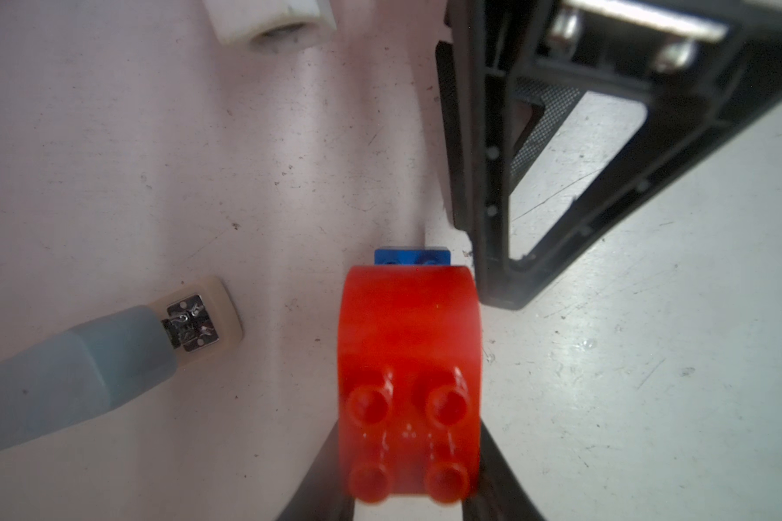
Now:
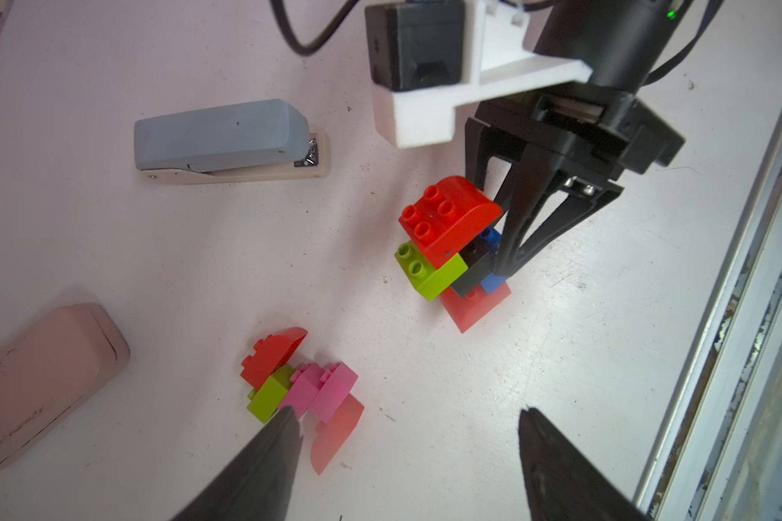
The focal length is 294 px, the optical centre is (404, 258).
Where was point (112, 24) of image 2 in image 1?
out of view
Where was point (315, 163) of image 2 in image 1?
[214, 336]
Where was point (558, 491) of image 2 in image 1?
on the gripper
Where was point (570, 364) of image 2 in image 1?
[700, 492]
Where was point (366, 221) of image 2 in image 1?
[324, 383]
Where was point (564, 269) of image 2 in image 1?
[652, 356]
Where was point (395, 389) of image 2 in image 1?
out of view
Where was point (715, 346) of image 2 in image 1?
out of view
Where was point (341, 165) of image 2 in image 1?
[257, 315]
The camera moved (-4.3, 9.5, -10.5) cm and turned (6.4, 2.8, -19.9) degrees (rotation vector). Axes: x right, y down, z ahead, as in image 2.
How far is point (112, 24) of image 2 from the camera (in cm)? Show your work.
Match in image 1: out of view, so can't triangulate
Depth ≈ 28.0 cm
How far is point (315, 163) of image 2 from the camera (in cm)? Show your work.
Match in image 1: (214, 336)
Lens distortion: small
Corrected for the turn = (214, 336) rotated by (-6.4, -2.8, 19.9) degrees = (166, 298)
Disparity in x = 166 − 315 = -149 px
Pixels from centre = 166 − 404 = -238 px
Depth = (focal length × move right − pixels from centre × move ahead) / disparity = (294 × (-4.3) − (-238) × (-10.5)) / (-149) = (-1264.2 − 2499) / (-149) = -3763.2 / (-149) = 25.3 cm
